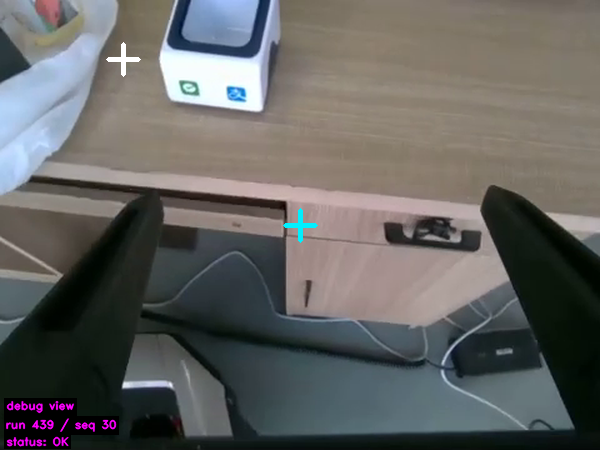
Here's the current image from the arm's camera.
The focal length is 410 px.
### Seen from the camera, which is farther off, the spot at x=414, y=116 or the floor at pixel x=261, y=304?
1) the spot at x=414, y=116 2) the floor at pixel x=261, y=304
2) the floor at pixel x=261, y=304

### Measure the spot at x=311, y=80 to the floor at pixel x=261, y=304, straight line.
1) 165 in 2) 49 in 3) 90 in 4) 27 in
4) 27 in

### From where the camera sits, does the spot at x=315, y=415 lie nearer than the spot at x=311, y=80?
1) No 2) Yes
1) No

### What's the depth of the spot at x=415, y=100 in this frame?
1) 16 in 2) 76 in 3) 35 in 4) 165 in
1) 16 in

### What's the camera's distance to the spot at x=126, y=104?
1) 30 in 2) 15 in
2) 15 in

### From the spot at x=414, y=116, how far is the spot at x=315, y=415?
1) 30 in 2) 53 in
1) 30 in

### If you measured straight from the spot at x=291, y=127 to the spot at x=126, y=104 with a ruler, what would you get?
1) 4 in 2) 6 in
2) 6 in

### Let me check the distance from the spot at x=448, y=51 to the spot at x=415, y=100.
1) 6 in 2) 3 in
2) 3 in

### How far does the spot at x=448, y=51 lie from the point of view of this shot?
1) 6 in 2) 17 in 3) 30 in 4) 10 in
2) 17 in

